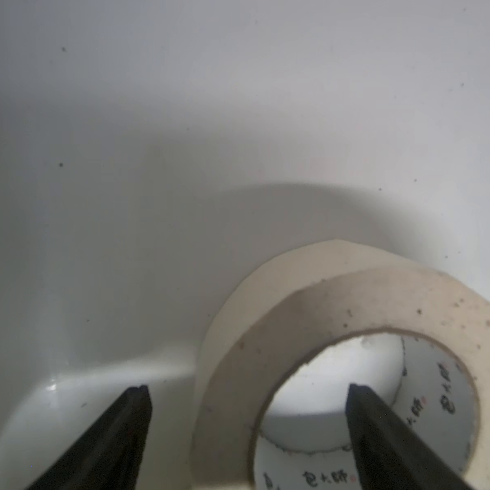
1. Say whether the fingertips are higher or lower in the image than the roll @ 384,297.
lower
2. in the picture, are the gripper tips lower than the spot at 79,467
no
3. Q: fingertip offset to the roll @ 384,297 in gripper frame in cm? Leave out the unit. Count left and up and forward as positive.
-4.1, 3.9, 0.3
